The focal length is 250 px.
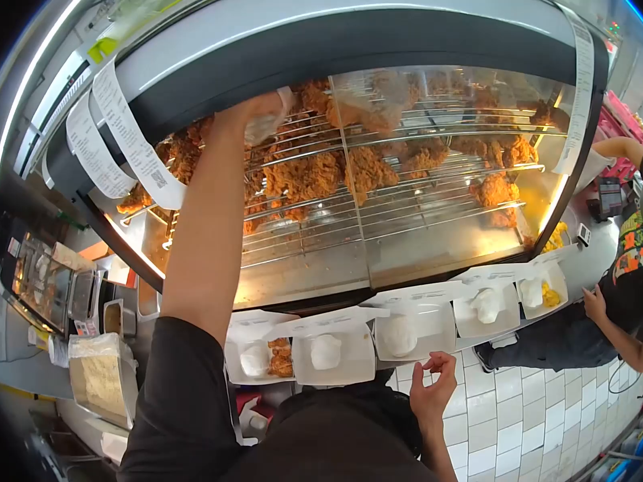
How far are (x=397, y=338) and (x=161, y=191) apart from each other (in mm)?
536

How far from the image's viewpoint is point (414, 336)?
0.531 metres

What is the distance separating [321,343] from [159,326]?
426 mm

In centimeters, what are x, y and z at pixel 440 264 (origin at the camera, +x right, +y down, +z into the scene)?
(25.0, 4.8, 47.9)

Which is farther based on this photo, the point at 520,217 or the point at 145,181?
the point at 520,217

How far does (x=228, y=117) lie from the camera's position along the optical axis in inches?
9.67

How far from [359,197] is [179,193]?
0.816 ft

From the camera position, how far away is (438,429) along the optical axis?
0.302 metres

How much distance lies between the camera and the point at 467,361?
3.493ft

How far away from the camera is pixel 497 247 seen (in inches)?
18.23

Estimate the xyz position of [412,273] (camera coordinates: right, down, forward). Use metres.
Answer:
(0.187, 0.066, 0.485)

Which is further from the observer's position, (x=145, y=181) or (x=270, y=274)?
(x=270, y=274)

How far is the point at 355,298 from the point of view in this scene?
482mm

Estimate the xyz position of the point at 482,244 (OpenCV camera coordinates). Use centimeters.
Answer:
(36.5, 0.5, 48.0)

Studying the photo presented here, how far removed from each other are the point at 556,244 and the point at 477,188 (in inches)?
15.14

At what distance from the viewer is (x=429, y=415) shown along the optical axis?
0.316 metres

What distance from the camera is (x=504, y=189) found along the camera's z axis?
1.433ft

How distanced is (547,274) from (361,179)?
0.636 metres

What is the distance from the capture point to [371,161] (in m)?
0.363

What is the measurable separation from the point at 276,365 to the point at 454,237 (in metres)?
0.529
